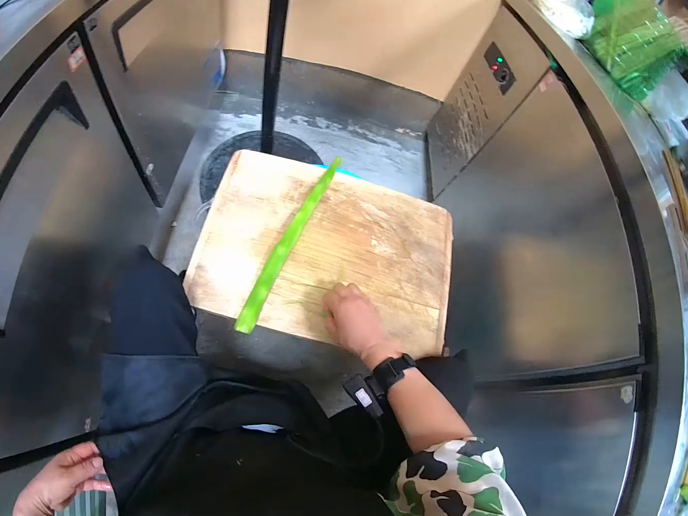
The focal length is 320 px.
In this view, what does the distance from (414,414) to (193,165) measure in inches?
38.21

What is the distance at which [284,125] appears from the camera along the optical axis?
3.642 ft

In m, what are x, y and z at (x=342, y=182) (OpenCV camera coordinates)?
(-0.001, -0.156, 0.638)

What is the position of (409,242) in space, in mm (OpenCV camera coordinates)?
(134, -32, 635)

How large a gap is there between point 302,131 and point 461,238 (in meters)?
0.705

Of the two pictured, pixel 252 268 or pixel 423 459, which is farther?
pixel 252 268

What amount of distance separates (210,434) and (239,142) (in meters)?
0.926

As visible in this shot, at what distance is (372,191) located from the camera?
2.132 feet

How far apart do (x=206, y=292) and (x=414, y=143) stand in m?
1.077

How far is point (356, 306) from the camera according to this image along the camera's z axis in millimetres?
473

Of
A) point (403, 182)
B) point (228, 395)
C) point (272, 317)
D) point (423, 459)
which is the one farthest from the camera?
point (403, 182)

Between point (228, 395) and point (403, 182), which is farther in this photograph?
point (403, 182)

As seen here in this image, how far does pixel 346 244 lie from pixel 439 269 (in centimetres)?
20.3

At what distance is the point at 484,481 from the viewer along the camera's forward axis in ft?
0.776

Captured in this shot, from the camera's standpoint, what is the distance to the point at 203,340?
0.770 metres

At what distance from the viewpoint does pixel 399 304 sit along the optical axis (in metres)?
0.579

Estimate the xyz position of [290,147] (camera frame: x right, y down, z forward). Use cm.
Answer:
(-18.2, -39.6, 106.6)

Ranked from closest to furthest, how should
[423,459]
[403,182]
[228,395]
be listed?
[423,459], [228,395], [403,182]

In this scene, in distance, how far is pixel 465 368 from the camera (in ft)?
1.554

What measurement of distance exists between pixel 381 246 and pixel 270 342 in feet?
1.393

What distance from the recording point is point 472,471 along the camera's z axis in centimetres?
24.8

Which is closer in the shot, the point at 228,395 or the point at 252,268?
the point at 228,395

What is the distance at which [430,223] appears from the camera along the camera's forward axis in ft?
2.181
